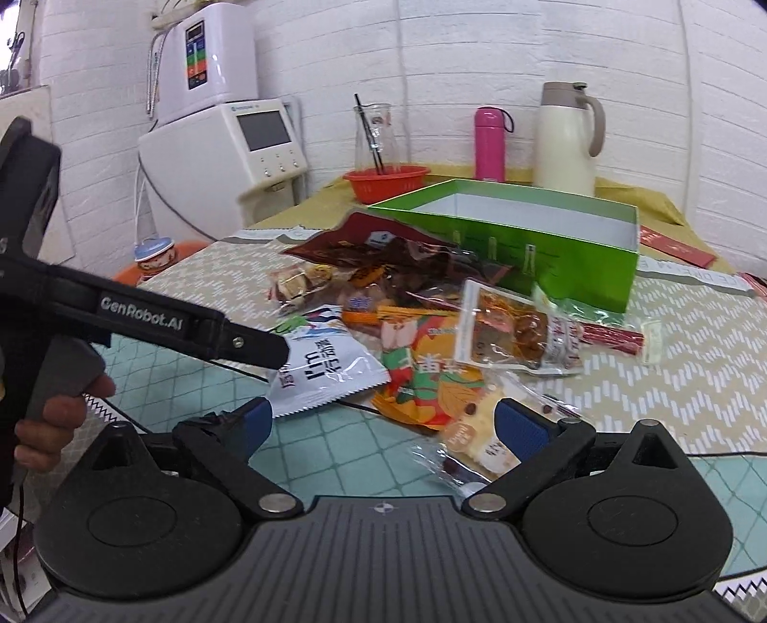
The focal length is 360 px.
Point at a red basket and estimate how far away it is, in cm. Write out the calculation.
Pixel: (371, 187)
Opposite edges: (353, 188), (424, 179)
Size in the image = sqrt((424 - 353)^2 + (188 - 179)^2) = 72 px
True size: about 14.6 cm
Depth = focal length * true size / size in the image = 360 * 14.6 / 72 = 73.0 cm
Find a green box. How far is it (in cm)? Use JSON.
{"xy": [576, 245], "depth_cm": 24.8}
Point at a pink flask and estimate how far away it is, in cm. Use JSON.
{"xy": [491, 128], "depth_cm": 62.8}
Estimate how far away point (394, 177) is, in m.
0.651
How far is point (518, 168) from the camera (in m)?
0.709
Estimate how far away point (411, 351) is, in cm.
21.8
